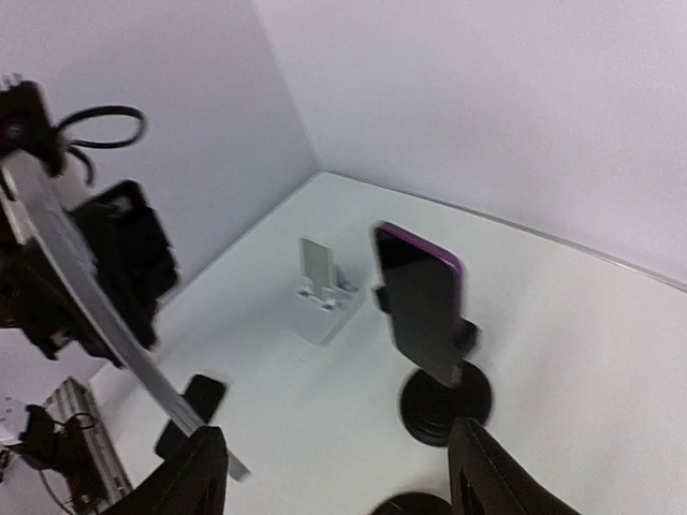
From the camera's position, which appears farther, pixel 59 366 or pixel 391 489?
pixel 59 366

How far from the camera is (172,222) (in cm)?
69.1

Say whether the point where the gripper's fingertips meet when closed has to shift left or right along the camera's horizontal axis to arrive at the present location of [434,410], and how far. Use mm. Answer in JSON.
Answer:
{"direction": "right", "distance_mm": 111}

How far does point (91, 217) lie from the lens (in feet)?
0.504

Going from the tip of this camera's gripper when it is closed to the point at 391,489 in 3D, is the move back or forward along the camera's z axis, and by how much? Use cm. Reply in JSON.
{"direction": "forward", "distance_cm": 25.5}

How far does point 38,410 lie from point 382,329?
1.808 ft

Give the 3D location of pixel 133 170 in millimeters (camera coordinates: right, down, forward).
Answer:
(-372, -162, 596)

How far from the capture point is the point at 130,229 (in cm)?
19.3

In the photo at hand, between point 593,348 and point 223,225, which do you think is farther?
point 223,225

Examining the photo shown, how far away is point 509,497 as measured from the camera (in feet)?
0.202

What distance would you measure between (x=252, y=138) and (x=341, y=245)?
13.11 inches

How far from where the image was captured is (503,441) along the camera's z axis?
0.344 metres

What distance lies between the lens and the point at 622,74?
0.973ft

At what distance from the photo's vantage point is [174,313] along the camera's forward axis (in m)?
0.663

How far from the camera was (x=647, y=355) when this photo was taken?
332mm

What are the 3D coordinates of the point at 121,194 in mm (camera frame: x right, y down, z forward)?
(-124, -37, 187)

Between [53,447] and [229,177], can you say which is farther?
[229,177]

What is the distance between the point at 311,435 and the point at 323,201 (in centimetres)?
47.9

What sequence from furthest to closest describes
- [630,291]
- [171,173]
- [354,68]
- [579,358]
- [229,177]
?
1. [229,177]
2. [171,173]
3. [354,68]
4. [630,291]
5. [579,358]

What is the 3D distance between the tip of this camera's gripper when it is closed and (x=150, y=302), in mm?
150

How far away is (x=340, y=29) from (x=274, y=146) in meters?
0.355

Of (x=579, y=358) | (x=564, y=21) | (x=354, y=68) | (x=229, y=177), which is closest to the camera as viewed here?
(x=564, y=21)

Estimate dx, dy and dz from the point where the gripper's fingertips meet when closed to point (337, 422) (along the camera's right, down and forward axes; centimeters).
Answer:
(0.2, 15.1, 33.3)

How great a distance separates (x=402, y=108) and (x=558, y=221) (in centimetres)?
31.4

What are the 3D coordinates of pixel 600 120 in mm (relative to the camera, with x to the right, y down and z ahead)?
(330, -172, 357)

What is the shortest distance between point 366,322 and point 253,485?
10.70 inches

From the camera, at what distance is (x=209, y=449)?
8.5 cm
